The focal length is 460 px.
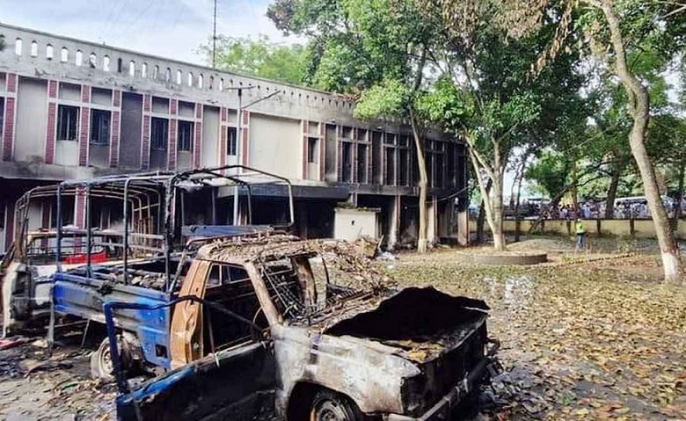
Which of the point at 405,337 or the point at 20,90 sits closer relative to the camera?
the point at 405,337

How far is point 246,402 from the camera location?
3.72m

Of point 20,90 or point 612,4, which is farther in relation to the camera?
point 20,90

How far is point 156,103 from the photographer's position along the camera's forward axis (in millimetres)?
17297

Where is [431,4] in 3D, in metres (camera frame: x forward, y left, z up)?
(16.55, -3.17, 7.39)

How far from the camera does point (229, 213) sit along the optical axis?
1880 cm

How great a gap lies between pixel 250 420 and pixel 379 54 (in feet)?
57.7

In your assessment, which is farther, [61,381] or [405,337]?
[61,381]

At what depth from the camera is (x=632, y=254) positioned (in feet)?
63.2

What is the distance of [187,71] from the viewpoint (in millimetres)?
18109

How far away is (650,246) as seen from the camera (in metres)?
23.0

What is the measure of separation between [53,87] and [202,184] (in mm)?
11970

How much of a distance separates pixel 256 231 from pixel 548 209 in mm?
25689

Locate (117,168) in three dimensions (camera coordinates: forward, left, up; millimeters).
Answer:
(16281, 7967, 1491)

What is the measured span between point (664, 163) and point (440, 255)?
14186 millimetres

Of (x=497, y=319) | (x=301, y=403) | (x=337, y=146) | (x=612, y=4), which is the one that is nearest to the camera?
(x=301, y=403)

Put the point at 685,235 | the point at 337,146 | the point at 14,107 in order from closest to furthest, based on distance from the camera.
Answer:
the point at 14,107, the point at 337,146, the point at 685,235

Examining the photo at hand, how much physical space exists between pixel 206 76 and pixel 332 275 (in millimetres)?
15287

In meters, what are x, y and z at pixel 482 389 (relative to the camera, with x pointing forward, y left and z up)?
(4.83, -1.46, -1.88)

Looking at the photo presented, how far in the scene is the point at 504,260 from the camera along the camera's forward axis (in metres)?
16.8

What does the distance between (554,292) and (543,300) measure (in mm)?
1167

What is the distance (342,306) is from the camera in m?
4.35

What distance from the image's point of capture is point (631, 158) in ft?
82.5
